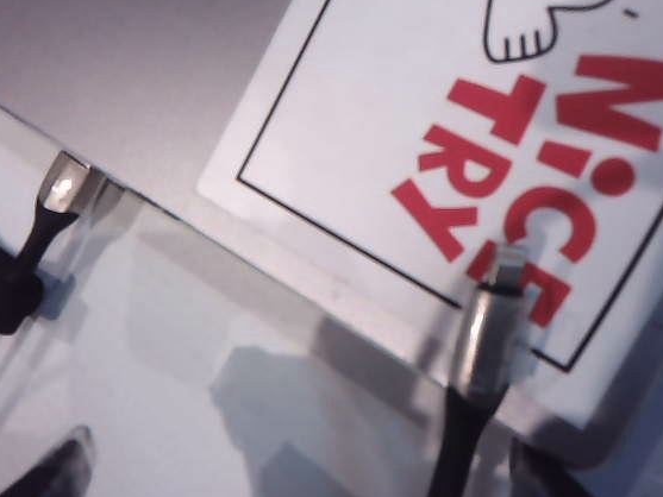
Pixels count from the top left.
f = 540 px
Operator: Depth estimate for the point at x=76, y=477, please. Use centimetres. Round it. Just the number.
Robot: 9
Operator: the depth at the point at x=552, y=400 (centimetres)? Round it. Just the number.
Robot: 9
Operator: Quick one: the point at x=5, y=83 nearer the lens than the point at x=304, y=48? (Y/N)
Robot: N
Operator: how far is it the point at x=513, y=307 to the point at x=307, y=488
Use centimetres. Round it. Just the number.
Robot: 7
